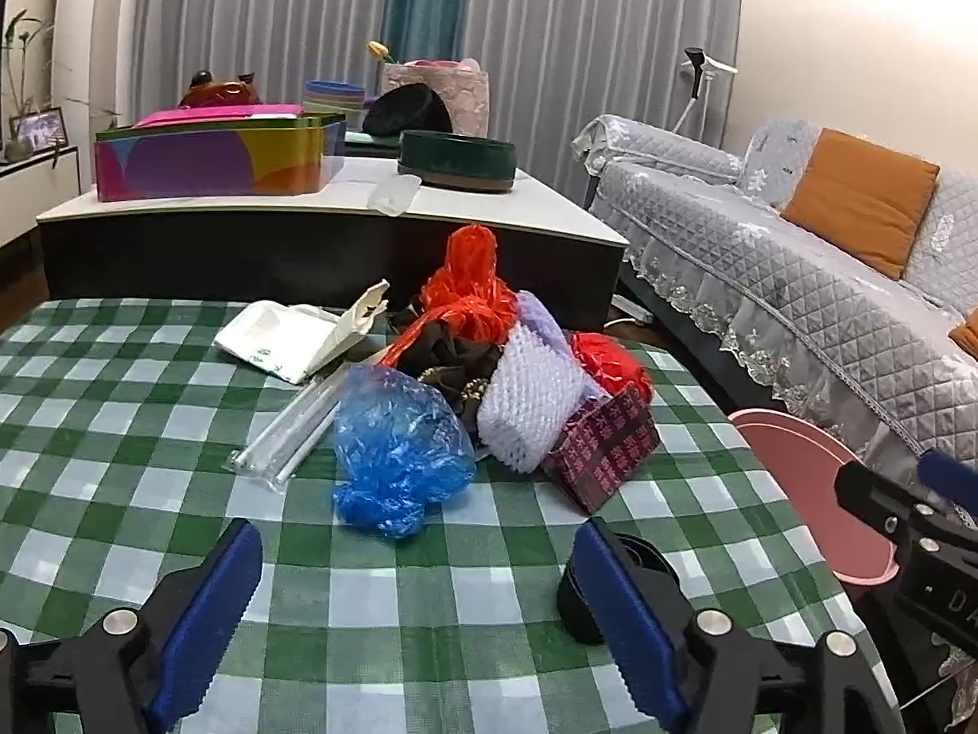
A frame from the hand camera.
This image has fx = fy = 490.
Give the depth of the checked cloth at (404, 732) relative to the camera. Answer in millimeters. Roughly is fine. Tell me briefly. Roughly 158 mm.
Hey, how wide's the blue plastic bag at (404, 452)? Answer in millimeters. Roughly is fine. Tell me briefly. Just about 78 mm.
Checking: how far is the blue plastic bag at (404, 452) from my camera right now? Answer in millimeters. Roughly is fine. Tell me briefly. That's 245 mm.
